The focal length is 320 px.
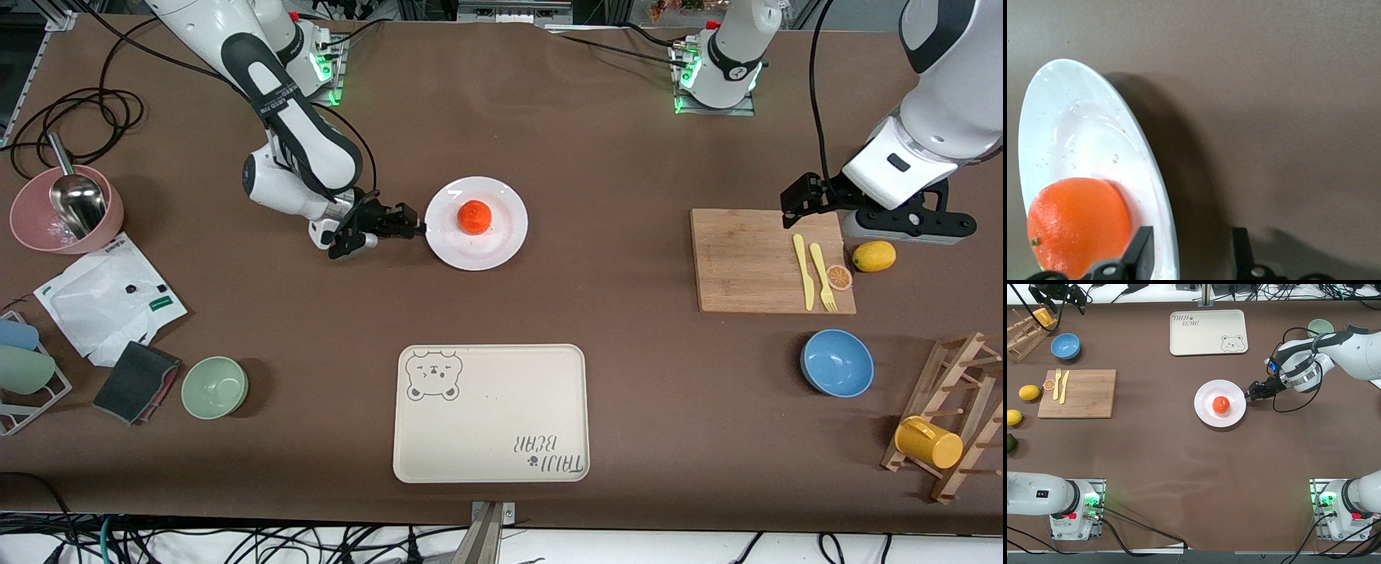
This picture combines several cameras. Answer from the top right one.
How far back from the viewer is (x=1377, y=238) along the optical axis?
0.131 meters

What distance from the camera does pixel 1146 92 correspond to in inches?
8.79

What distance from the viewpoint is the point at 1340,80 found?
0.131 meters

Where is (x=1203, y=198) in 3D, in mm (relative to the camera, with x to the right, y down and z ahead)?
(6, 36, 200)

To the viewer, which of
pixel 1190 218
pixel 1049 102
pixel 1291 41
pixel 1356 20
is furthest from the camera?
pixel 1049 102

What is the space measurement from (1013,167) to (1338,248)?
1.413 ft

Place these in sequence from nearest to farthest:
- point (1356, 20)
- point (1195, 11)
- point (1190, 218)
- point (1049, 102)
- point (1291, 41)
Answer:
point (1356, 20) < point (1291, 41) < point (1195, 11) < point (1190, 218) < point (1049, 102)

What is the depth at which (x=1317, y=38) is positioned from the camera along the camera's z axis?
0.443 ft

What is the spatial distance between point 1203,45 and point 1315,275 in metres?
0.129

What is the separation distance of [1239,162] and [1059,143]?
18.3cm

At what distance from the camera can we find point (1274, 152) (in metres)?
0.160

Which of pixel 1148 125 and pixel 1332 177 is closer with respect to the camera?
pixel 1332 177

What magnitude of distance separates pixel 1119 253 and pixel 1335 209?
0.155 meters

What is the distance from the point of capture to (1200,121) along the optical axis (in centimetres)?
19.1

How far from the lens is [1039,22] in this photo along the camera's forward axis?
0.327m

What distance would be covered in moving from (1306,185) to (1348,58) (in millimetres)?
60

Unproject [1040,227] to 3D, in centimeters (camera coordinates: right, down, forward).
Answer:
(-10.0, 5.7, 21.9)

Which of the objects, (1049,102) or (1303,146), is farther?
(1049,102)

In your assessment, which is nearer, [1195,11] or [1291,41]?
[1291,41]

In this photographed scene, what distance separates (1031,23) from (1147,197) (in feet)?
0.795

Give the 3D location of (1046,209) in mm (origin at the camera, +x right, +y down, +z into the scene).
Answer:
(-97, 46, 220)

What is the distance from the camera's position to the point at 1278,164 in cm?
15.9

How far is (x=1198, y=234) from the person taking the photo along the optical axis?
207mm
